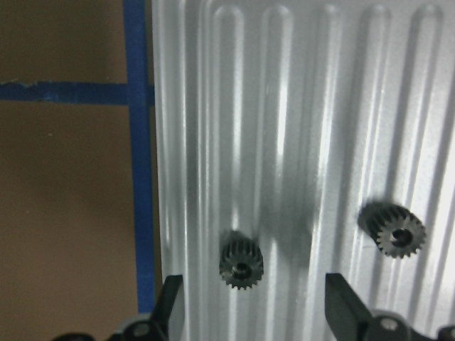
The left/right gap between the gripper fingers and the bearing gear at pixel [240, 262] measures 0.6 centimeters to the left.
